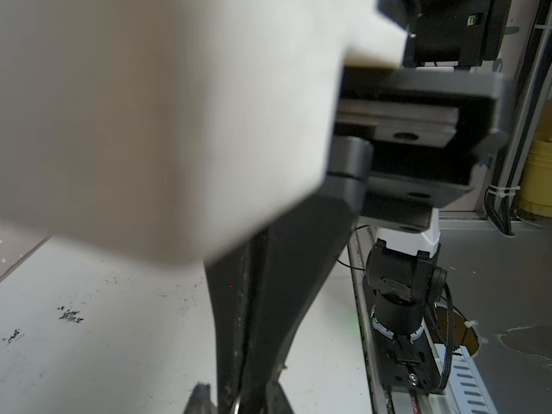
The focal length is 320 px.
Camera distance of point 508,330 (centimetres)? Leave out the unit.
51.0
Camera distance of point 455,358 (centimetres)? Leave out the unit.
47.1
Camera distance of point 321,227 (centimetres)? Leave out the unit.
8.2
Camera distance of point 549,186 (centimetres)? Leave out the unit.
67.9
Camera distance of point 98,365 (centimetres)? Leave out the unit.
45.5
